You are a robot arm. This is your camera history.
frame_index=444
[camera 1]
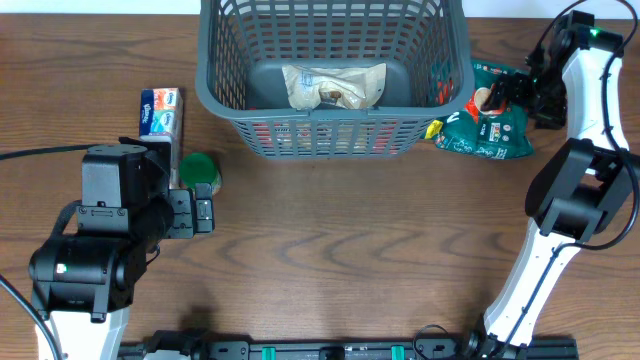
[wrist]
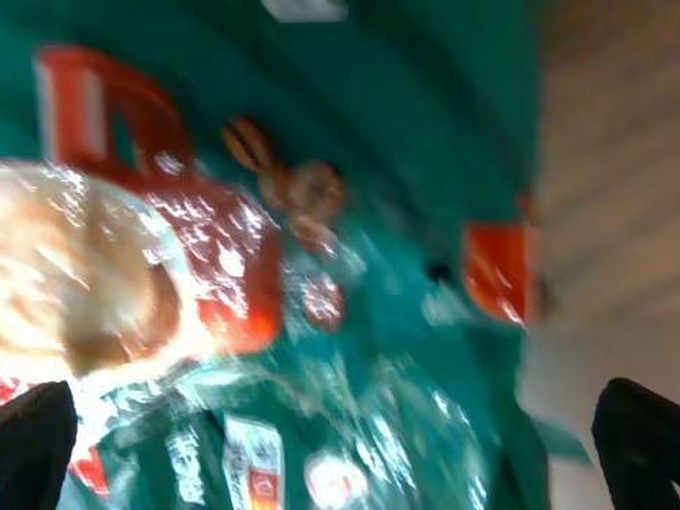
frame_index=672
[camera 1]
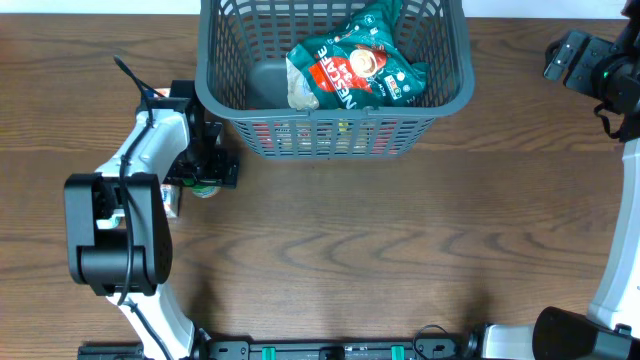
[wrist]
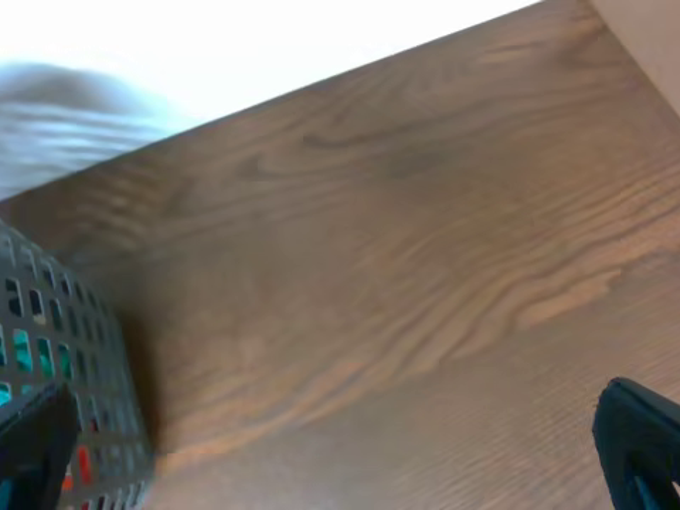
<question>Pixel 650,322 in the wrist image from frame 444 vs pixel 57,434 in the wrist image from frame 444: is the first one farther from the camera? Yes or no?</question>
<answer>yes</answer>
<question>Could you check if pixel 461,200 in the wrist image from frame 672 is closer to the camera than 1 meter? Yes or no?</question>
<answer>yes</answer>
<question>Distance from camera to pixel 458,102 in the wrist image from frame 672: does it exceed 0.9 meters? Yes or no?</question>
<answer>no</answer>
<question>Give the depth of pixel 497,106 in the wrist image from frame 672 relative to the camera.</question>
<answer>0.520 meters</answer>
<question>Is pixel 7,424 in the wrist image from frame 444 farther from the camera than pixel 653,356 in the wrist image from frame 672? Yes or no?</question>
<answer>no</answer>
